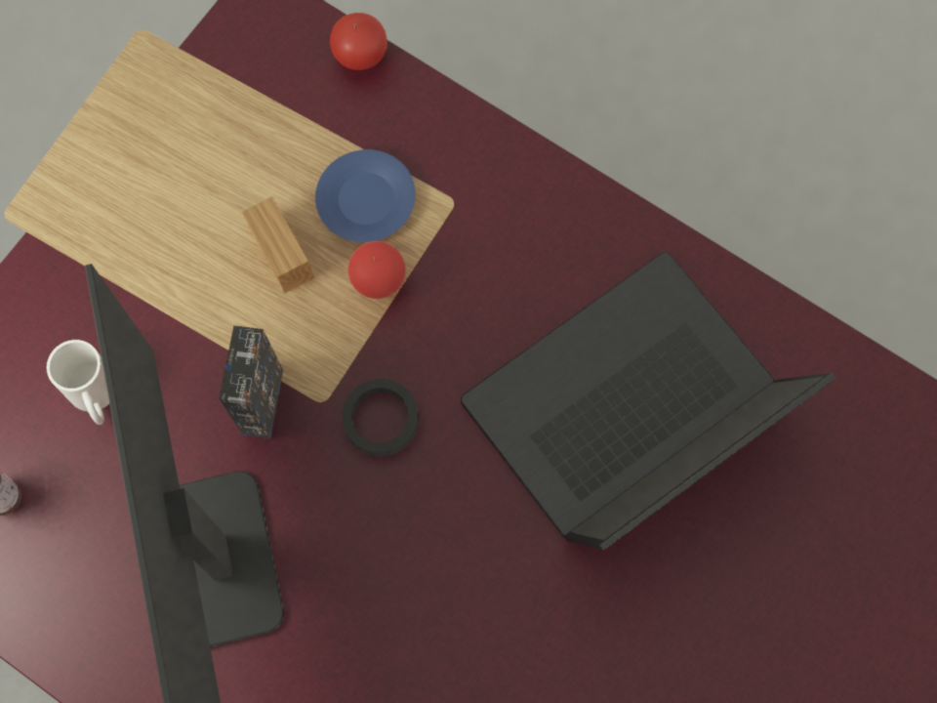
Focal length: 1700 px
1. camera to the box located at (251,382) distance pls
[1] 1.24 meters [2] 0.73 meters [3] 0.43 meters [4] 2.12 meters
4
2. What's the distance from my viewpoint to the plate located at (365,195)?
[1] 3.87 meters [2] 2.38 meters [3] 0.90 meters [4] 1.46 meters
2
3. The laptop located at (630,404) or the surface at (171,21), which one's closer?
[1] the surface at (171,21) [2] the laptop located at (630,404)
2
4. Under 1.2 meters from the camera, the block located at (278,244)?
[1] Yes [2] No
2
5. Which is closer to where the photo was taken from, the surface at (139,522) or the surface at (237,332)?
[1] the surface at (139,522) [2] the surface at (237,332)
1
6. Distance of the surface at (529,493) from the lens?
[1] 2.24 meters [2] 4.23 meters
1
7. Give me the depth of the surface at (406,123).
[1] 1.57 meters [2] 2.42 meters
2
8. I'd like the distance from the camera to the surface at (556,375).
[1] 5.44 meters [2] 3.52 meters [3] 2.28 meters
3
